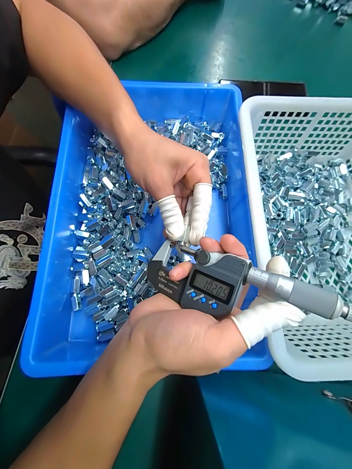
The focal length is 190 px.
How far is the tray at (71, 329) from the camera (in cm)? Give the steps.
Edges: (229, 85), (229, 369)
Actual size: about 39.1 cm
Size in pixels = 369 - 85 = 284 px
Distance from the camera = focal length * actual size / size in pixels = 190 * 39.1 / 284 = 26.2 cm
